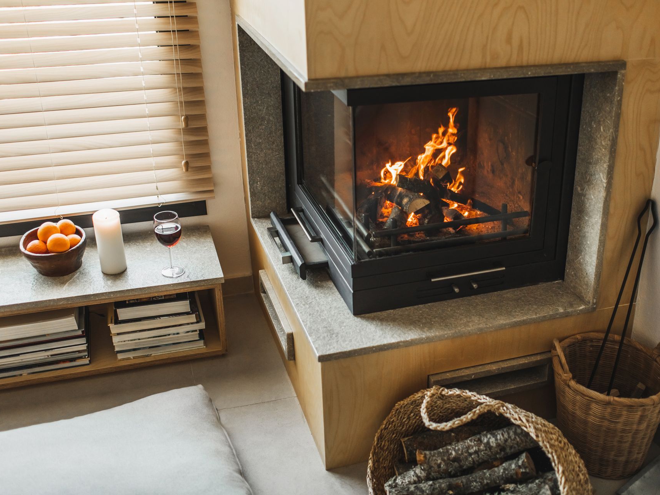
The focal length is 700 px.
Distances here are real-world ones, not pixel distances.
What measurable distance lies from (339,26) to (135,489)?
4.23ft

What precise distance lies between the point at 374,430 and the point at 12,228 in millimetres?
1552

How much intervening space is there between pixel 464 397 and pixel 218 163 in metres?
1.37

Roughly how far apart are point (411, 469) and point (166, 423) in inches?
29.4

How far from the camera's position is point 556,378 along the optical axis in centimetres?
199

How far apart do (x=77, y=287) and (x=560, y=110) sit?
5.38ft

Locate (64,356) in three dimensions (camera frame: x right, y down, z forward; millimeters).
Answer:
(-925, 381, 2431)

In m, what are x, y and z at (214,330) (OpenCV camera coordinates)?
(-0.44, 0.31, 2.64)

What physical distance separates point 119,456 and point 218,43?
1.49 meters

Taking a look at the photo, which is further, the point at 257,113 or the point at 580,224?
the point at 257,113

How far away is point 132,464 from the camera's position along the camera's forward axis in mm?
1926

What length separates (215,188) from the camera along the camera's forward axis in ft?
9.13

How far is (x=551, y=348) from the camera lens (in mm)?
2084

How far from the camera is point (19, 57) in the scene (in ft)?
7.87

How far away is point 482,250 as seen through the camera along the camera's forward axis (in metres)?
2.06

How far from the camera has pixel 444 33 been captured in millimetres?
1668

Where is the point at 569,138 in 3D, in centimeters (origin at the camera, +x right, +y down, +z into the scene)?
(67, -31, 196)

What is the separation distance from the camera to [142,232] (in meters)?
2.75

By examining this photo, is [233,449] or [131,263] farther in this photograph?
[131,263]

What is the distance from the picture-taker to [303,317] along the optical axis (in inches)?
79.3
